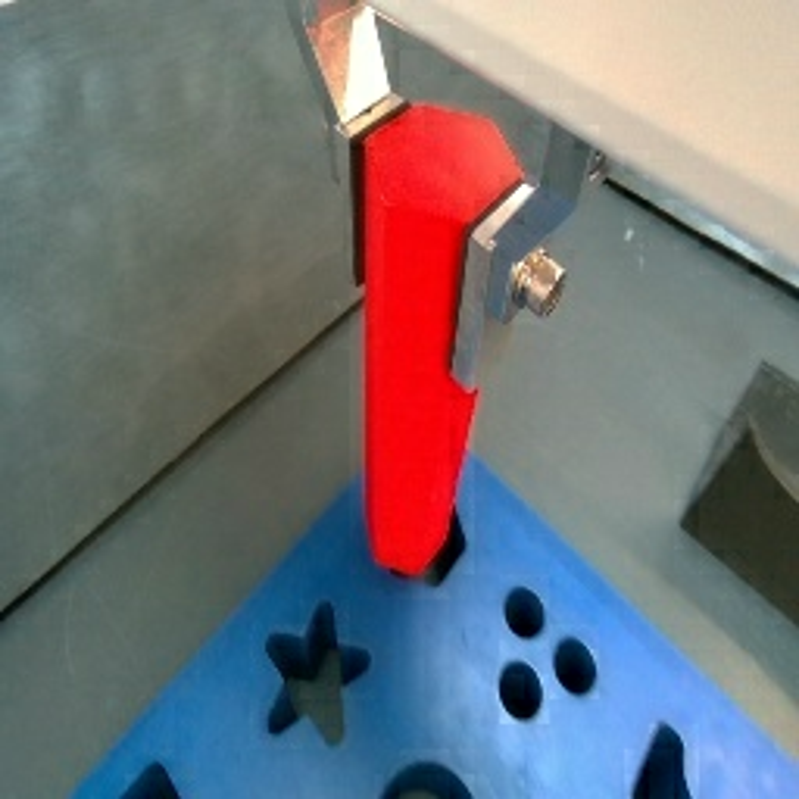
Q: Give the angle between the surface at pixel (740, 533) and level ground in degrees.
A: 90 deg.
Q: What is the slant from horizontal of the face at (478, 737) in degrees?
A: 1 deg.
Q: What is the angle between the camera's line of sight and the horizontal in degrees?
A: 49 deg.
